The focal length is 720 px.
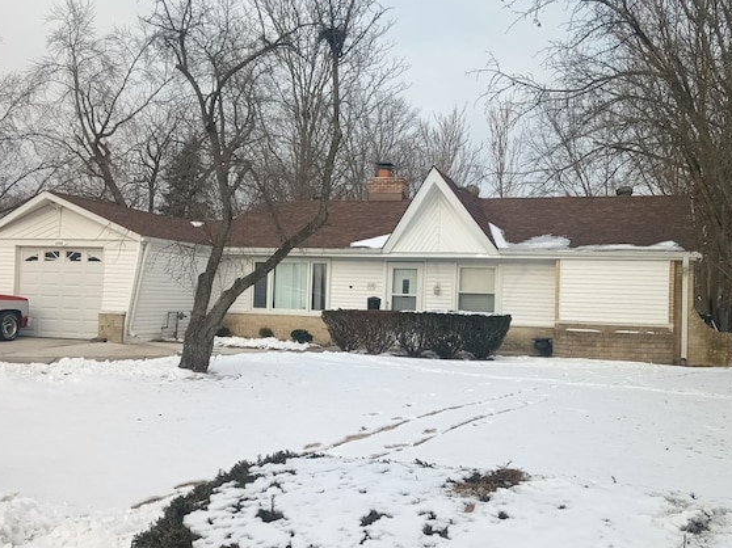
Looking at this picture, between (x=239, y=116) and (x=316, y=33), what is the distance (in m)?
2.23

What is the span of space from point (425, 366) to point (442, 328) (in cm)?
225

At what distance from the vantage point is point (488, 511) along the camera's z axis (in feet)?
12.6

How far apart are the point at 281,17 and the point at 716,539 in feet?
47.2

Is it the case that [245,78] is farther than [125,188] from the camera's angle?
No

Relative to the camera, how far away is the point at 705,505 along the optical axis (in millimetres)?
4048

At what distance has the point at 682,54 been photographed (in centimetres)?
1433

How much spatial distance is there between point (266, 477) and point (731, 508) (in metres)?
2.73

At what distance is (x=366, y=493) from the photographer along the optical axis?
414 centimetres

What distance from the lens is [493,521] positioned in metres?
3.70

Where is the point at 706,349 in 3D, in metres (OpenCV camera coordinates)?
(8.70, 1.93, 18.30)

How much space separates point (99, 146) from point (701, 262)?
31078 mm

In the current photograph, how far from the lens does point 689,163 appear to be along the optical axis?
15.4 meters

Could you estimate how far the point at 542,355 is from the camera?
64.6 feet

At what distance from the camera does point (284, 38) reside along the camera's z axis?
13.2m

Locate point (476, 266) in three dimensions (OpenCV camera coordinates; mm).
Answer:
(3195, -207, 20807)

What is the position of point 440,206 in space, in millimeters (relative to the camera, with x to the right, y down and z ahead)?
(2104, -1914, 20531)

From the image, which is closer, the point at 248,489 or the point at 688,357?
the point at 248,489

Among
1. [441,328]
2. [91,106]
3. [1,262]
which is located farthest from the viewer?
[91,106]

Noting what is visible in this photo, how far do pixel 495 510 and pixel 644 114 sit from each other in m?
12.1

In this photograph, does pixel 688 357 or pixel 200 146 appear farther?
pixel 688 357

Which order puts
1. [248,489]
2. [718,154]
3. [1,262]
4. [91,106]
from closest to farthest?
[248,489], [718,154], [1,262], [91,106]

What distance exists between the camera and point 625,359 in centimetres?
1878
